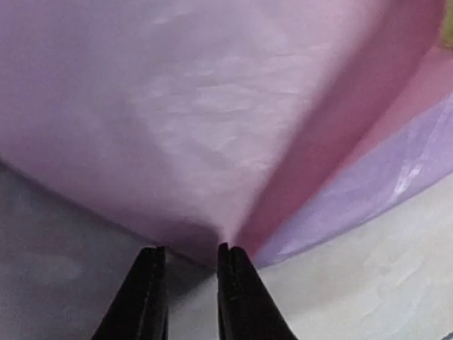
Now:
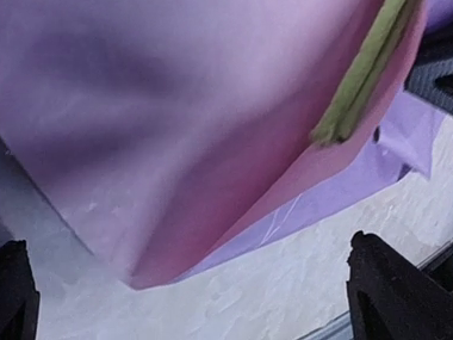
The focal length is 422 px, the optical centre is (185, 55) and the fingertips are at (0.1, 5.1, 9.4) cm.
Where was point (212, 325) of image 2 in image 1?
[392, 302]
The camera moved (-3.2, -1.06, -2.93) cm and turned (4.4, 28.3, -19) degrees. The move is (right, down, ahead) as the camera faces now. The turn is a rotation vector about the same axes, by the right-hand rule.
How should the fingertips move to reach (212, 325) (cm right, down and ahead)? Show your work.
In image 1: (392, 302)
Lens distortion: too large to triangulate
Estimated depth ~ 15.3 cm
Right of the camera ~ 1.1 cm
Down from the camera ~ 11.4 cm
Offset = (right, down, depth) - fingertips = (1.1, 11.4, 15.3) - (0.1, 5.1, 9.4) = (1.0, 6.3, 5.9) cm
Would the fingertips close on that exact spot? no
